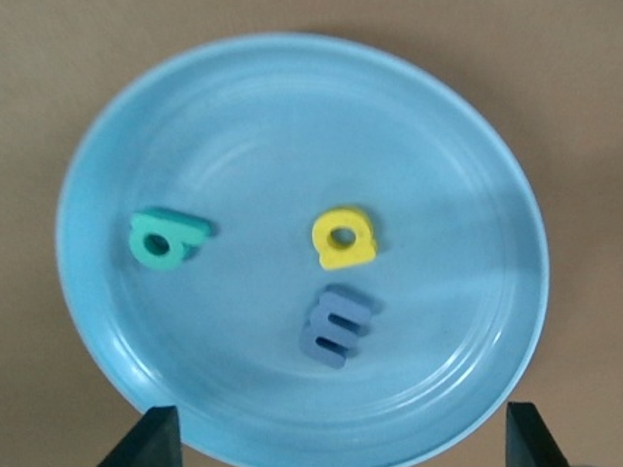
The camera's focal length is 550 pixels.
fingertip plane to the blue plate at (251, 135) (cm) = 6.4
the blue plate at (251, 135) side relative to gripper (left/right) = left
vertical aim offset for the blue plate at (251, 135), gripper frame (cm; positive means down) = -8.5
